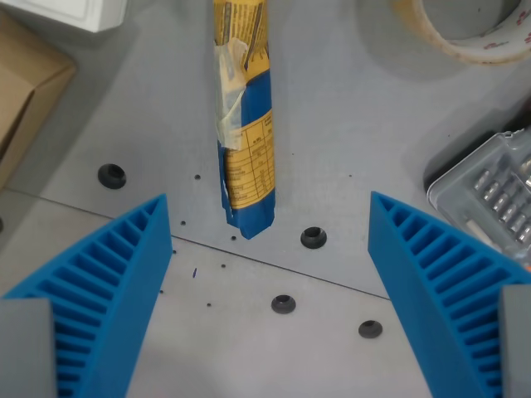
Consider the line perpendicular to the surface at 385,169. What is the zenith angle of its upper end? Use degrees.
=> 0 degrees
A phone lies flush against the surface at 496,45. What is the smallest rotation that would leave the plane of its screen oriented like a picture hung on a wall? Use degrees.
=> 1 degree
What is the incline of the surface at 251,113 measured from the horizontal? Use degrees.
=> 49 degrees
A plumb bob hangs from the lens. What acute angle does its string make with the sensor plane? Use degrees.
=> 64 degrees
